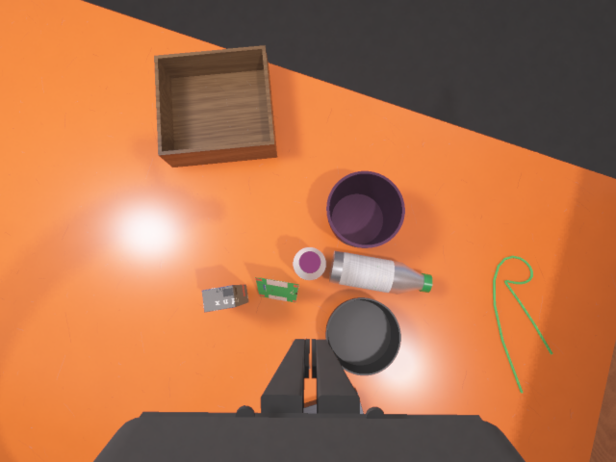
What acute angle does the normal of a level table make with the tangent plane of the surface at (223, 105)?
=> 90°
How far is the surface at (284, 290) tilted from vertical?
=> 19°
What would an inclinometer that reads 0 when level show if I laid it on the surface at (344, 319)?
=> 0°
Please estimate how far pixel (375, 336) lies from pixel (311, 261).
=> 7.7 inches
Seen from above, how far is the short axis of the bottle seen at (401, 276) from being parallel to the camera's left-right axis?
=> 82°
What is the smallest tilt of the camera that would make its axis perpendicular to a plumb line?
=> 82°
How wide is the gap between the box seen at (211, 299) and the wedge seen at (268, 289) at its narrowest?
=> 0.7 inches
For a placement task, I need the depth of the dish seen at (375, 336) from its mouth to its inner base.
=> 1.6 inches
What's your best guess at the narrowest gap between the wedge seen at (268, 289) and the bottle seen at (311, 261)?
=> 0.4 inches
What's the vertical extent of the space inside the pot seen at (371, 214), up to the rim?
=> 3.3 inches
